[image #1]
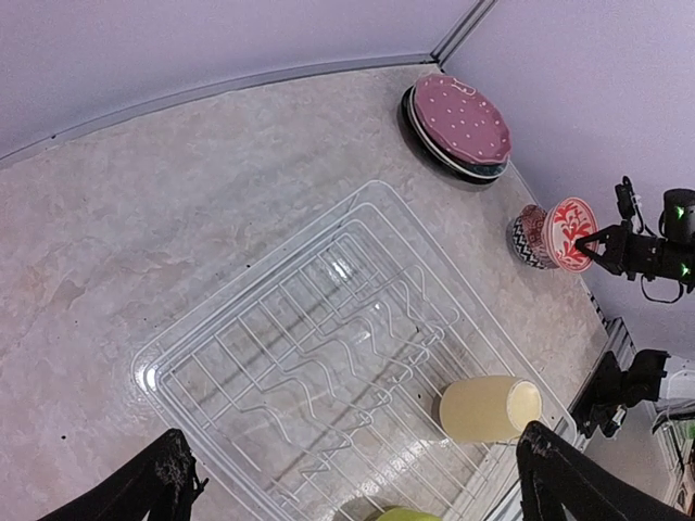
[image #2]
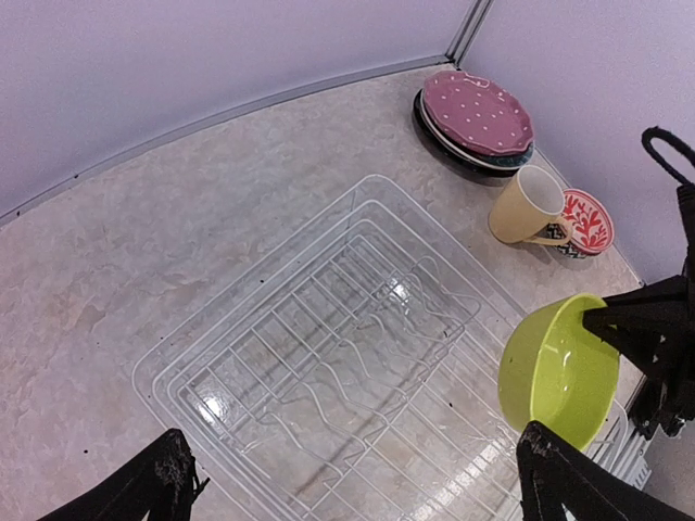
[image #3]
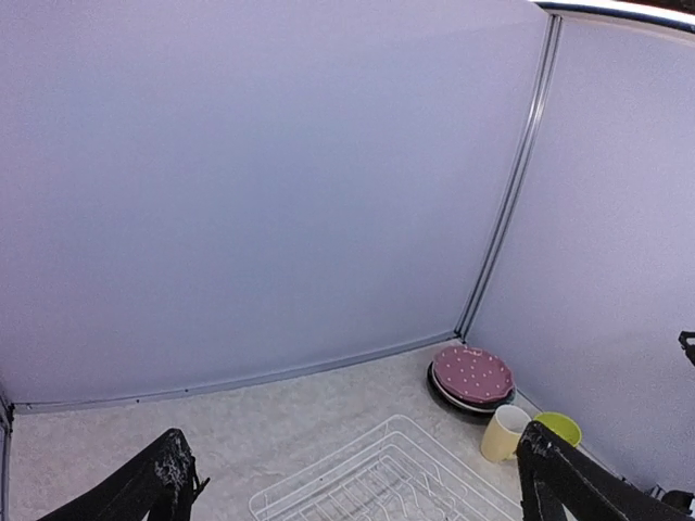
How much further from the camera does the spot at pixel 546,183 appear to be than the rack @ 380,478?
0.268 meters
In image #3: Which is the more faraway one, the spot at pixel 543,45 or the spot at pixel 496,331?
the spot at pixel 496,331
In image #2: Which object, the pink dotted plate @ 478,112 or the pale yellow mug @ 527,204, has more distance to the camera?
the pink dotted plate
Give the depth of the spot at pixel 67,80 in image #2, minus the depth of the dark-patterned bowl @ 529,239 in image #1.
-0.229 meters
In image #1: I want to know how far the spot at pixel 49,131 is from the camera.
0.382 meters
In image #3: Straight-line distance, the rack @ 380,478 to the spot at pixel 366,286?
0.407 meters
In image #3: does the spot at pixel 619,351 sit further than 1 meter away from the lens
no
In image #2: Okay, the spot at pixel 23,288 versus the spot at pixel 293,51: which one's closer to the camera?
the spot at pixel 23,288
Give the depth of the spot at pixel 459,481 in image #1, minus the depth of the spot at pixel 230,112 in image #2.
-0.120 meters
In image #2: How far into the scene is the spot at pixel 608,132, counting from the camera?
0.578 meters
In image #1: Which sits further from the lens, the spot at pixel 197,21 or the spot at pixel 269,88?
the spot at pixel 269,88
